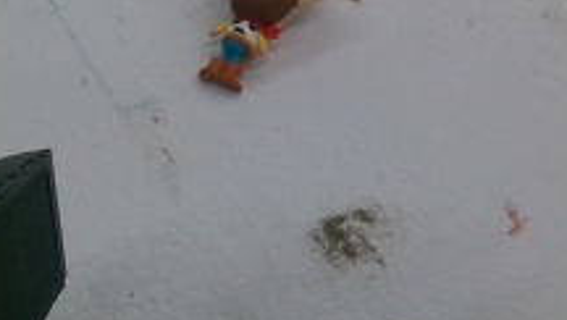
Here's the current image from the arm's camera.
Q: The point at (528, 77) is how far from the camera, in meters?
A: 0.226
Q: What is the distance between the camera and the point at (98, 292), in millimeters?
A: 160
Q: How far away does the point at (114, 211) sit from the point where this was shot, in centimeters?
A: 17.6
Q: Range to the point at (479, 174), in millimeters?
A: 197
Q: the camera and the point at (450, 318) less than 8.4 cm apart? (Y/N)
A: N
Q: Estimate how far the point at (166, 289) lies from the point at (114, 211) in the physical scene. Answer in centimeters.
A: 3.1
